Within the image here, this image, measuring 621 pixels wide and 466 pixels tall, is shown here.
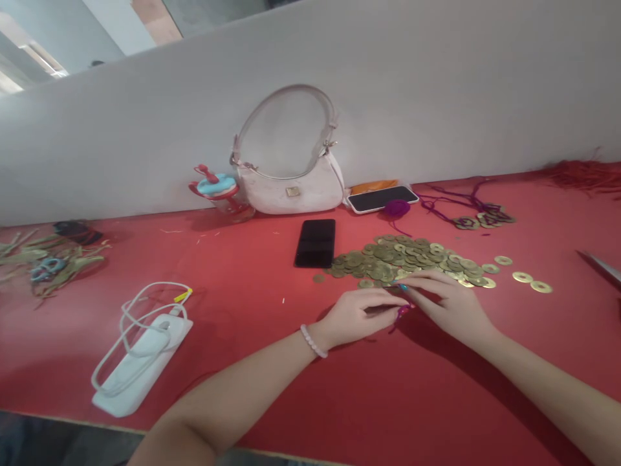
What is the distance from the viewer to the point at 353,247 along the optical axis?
1.361 feet

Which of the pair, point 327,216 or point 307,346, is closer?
point 307,346

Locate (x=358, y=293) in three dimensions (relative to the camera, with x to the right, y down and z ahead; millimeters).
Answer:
(62, 105, 270)

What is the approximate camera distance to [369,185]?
0.522 m

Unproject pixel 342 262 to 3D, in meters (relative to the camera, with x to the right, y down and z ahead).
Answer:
(0.060, 0.076, 0.393)

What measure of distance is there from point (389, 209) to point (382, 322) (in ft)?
0.968

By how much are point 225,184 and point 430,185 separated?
498 millimetres

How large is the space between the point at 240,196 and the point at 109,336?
0.449 metres

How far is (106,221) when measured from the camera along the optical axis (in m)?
0.712

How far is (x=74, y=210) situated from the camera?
2.446ft

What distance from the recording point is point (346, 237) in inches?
17.19

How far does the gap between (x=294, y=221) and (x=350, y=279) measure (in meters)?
0.235

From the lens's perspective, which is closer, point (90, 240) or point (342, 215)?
point (342, 215)

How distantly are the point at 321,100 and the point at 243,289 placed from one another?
0.484m

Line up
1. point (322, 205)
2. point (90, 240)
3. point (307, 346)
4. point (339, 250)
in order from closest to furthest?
point (307, 346)
point (339, 250)
point (322, 205)
point (90, 240)

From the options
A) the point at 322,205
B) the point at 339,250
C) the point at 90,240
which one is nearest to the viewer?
the point at 339,250

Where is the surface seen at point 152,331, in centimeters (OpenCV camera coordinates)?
(-25.9, 21.6, 32.5)

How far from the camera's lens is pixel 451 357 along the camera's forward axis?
267 millimetres

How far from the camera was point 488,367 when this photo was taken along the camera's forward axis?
25.7cm

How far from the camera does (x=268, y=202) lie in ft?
1.639

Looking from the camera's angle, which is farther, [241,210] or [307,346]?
[241,210]

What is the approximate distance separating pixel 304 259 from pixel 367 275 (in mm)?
126

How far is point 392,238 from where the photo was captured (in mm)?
417
